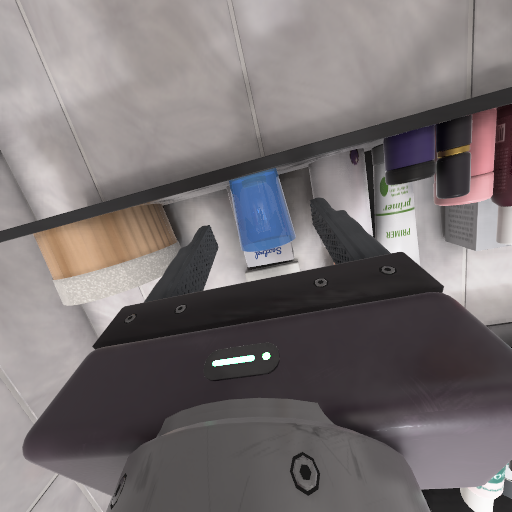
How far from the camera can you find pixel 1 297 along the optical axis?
0.27 m

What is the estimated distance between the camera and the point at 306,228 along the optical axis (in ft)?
0.98

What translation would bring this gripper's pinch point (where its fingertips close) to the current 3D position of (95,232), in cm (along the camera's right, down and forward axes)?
(-16.1, 0.5, 1.8)

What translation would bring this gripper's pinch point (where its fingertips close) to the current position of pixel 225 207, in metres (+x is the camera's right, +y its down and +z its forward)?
(-0.049, -0.043, 0.116)

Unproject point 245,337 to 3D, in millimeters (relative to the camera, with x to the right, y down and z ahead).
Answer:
(-3, 22, 56)

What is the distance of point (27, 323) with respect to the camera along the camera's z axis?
0.950 ft

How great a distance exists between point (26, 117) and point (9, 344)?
0.31 meters

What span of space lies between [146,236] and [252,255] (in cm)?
12.9

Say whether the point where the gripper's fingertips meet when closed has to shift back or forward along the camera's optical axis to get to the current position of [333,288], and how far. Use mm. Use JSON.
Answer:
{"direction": "back", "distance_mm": 119}

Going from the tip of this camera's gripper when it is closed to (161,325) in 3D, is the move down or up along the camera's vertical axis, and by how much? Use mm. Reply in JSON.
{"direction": "down", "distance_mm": 51}

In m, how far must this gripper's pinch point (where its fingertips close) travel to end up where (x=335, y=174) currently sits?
0.10

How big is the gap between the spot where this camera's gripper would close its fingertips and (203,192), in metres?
0.12

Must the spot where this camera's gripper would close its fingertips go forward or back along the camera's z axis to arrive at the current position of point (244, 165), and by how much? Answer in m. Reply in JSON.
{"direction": "back", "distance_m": 0.022}

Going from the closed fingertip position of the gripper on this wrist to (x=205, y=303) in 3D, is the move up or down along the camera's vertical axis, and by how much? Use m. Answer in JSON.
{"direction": "down", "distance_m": 0.045}

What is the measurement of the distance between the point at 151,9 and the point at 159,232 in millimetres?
260

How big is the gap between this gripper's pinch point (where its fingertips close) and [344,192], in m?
0.10

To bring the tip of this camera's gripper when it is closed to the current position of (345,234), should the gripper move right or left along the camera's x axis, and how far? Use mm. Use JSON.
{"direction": "right", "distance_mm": 43}

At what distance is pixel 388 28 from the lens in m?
0.23

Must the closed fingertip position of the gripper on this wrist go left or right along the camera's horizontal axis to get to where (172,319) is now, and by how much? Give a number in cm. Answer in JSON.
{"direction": "left", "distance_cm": 3.4}

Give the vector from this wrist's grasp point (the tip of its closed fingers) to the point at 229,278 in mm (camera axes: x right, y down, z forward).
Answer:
(-47, 64, 147)
